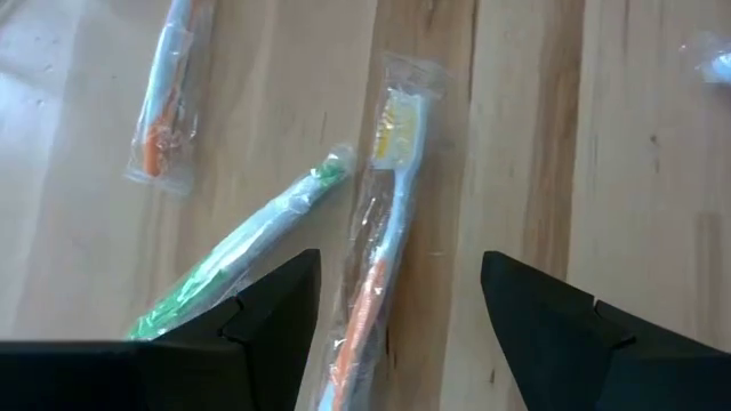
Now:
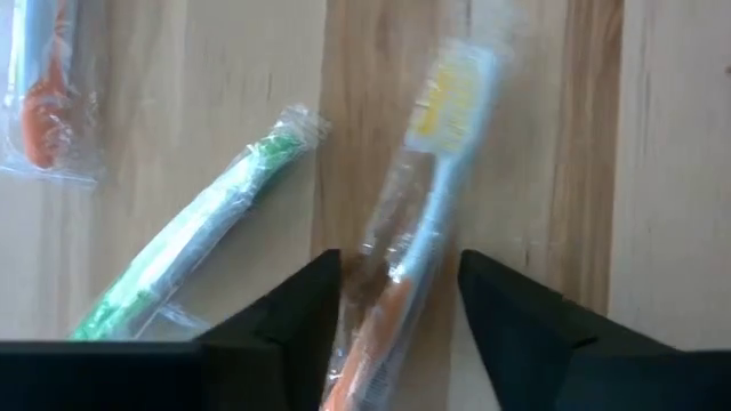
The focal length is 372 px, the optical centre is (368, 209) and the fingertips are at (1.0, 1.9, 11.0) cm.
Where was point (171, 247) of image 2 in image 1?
[246, 238]
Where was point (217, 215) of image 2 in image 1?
[282, 217]
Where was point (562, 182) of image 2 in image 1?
[533, 209]
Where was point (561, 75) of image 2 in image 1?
[534, 135]
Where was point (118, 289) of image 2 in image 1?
[202, 269]
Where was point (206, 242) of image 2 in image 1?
[272, 237]
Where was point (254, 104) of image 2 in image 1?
[312, 141]
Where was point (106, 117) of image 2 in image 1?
[199, 142]
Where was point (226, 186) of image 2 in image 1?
[291, 197]
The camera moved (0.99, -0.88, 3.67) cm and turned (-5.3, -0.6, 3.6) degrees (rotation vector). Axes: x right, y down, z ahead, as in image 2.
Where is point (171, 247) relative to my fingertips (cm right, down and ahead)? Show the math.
Match in image 1: (246, 238)
Lens distortion: small
Corrected for the turn = (246, 238) rotated by (5.3, 0.6, -3.6) degrees = (252, 211)
Disparity in x = 252 − 171 = 81 px
Pixels from centre = 252 − 368 = -116 px
Depth = (focal length × move right − pixels from centre × move ahead) / disparity = (372 × 0.99 − (-116) × 3.67) / 81 = (368.28 − (-425.72)) / 81 = 794 / 81 = 9.8 cm
Right of the camera = (x − centre x) × depth / focal length = (171 − 368) × 9.8 / 372 = -5.2 cm
Down from the camera = (y − centre y) × depth / focal length = (247 − 209) × 9.8 / 372 = 1.0 cm
From the fingertips = (right, down, depth) − fingertips = (-5.2, 1.0, 9.8) − (1.0, 1.9, 11.0) = (-6.2, -0.9, -1.2) cm
Would the fingertips close on that exact spot? no
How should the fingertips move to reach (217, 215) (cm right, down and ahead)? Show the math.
Match in image 1: (282, 217)
Lens distortion: small
Corrected for the turn = (282, 217) rotated by (5.3, 0.6, -3.6) degrees = (286, 188)
Disparity in x = 286 − 217 = 69 px
Pixels from centre = 286 − 368 = -82 px
Depth = (focal length × move right − pixels from centre × move ahead) / disparity = (372 × 0.99 − (-82) × 3.67) / 69 = (368.28 − (-300.94)) / 69 = 669.22 / 69 = 9.7 cm
Right of the camera = (x − centre x) × depth / focal length = (217 − 368) × 9.7 / 372 = -3.9 cm
Down from the camera = (y − centre y) × depth / focal length = (215 − 209) × 9.7 / 372 = 0.2 cm
From the fingertips = (right, down, depth) − fingertips = (-3.9, 0.2, 9.7) − (1.0, 1.9, 11.0) = (-4.9, -1.7, -1.3) cm
Would the fingertips close on that exact spot? no
